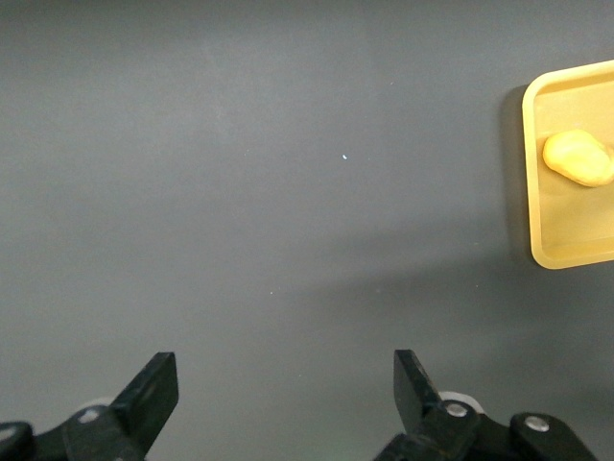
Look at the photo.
* **the spot at [307, 170] depth value:** 524 millimeters
* **lens-to-spot at [434, 318] distance:** 569 millimeters
* **the spot at [241, 308] distance to camera:** 569 millimeters
